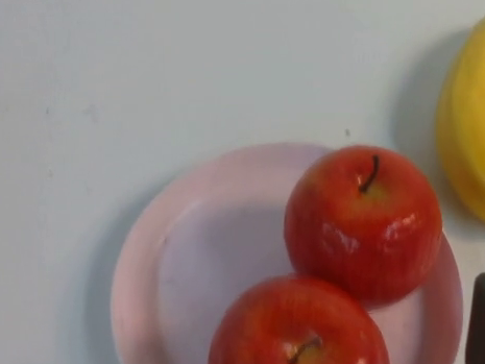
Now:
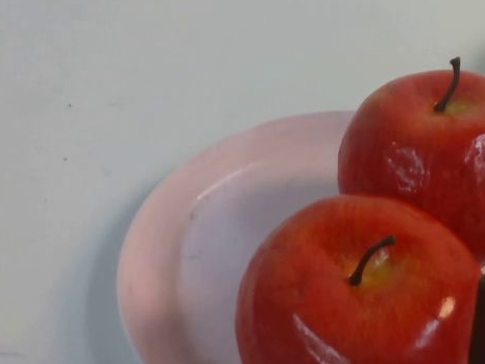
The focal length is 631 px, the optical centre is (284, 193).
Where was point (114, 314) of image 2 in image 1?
[107, 335]
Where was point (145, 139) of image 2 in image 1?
[118, 158]
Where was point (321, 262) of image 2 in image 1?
[269, 348]
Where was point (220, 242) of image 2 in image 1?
[189, 268]
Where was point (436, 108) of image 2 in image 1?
[360, 191]
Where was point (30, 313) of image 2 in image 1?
[40, 335]
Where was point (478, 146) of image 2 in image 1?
[387, 234]
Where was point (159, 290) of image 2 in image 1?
[142, 316]
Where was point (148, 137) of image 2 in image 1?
[121, 156]
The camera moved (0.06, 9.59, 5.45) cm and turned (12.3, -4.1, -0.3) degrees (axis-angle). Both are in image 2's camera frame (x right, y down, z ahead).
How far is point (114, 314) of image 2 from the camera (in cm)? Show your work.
In image 1: (107, 335)
Lens distortion: small
Corrected for the turn = (107, 335) rotated by (-12.3, 4.1, 0.3) degrees = (143, 482)
Parallax in y = 482 − 314 = 168 px
Pixels from centre = 482 − 193 = 289 px
Depth = (focal length × move down − pixels from centre × move ahead) / parallax = (631 × 9.59 − 289 × 5.45) / 168 = (6051.29 − 1575.05) / 168 = 4476.24 / 168 = 26.6 cm
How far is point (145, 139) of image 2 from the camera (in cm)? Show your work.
In image 1: (118, 158)
Lens distortion: small
Corrected for the turn = (118, 158) rotated by (-12.3, 4.1, 0.3) degrees = (164, 293)
Parallax in y = 293 − 139 = 154 px
Pixels from centre = 293 − 193 = 100 px
Depth = (focal length × move down − pixels from centre × move ahead) / parallax = (631 × 9.59 − 100 × 5.45) / 154 = (6051.29 − 545) / 154 = 5506.29 / 154 = 35.8 cm
